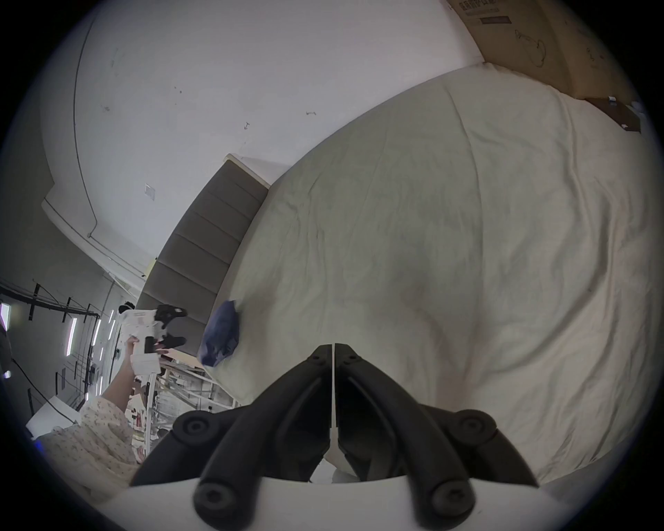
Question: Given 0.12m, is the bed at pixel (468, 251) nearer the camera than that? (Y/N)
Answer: N

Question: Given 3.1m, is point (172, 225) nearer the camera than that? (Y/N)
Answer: Y

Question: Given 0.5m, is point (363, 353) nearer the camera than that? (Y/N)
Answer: Y

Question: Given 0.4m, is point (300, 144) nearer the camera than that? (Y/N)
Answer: N

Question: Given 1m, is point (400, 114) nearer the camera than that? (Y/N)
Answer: Y

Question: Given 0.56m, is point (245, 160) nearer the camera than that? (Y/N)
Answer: N

